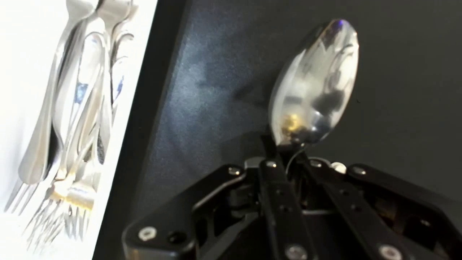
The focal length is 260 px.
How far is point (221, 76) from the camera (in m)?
0.217
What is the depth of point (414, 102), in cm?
21.8
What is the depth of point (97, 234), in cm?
19.7
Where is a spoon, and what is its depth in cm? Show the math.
Pixel: (315, 82)
Opposite edges: (288, 147), (342, 19)
Size in pixels = sqrt((342 - 288)^2 + (147 - 19)^2) = 139 px
True size: about 7.8 cm
Distance from the camera = focal length * true size / size in pixels = 260 * 7.8 / 139 = 14.6 cm
